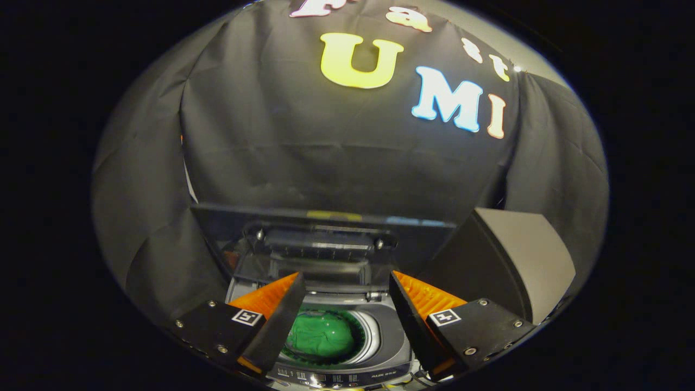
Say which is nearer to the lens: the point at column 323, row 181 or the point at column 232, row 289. Looking at the point at column 323, row 181 and the point at column 232, row 289, what sits nearer the lens is the point at column 232, row 289.
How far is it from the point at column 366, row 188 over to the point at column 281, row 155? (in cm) Measured in 3D, the distance from the point at column 366, row 188 to the point at column 281, row 155 is 37.1 cm.
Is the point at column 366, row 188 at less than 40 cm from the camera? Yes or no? no
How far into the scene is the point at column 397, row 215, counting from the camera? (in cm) The z-distance from the camera to the point at column 397, row 215 is 85.0 cm.
